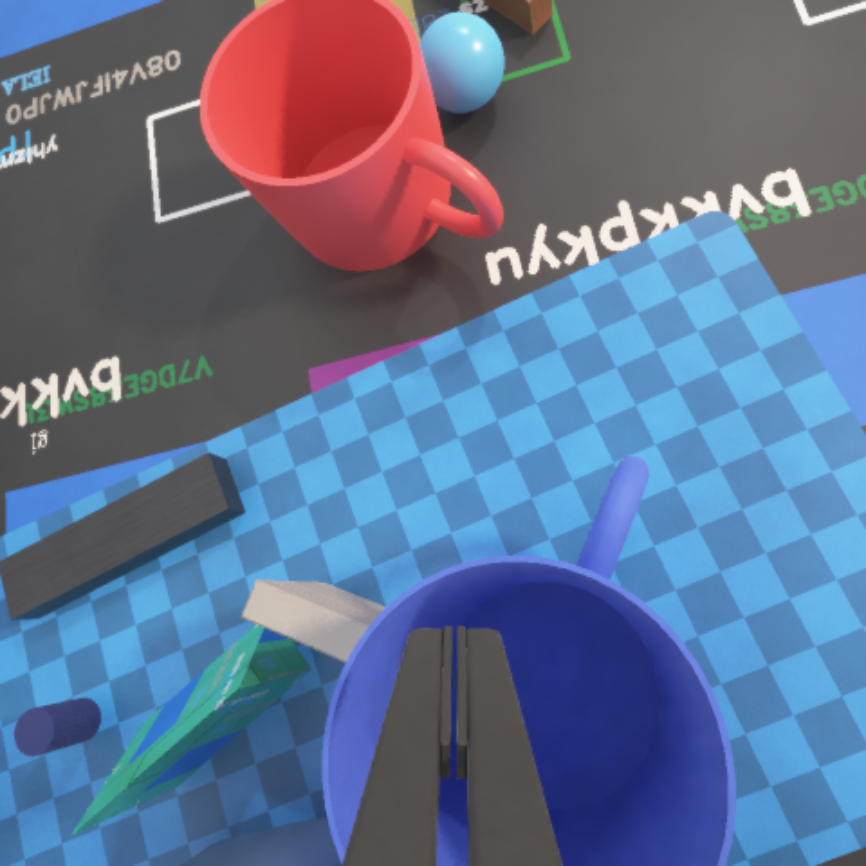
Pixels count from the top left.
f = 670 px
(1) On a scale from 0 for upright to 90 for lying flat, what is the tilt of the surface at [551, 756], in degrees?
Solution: about 90 degrees
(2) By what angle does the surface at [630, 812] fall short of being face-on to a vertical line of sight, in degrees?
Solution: about 87 degrees
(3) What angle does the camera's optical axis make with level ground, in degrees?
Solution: about 71 degrees
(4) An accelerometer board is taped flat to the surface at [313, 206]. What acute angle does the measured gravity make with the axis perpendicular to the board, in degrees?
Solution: about 88 degrees
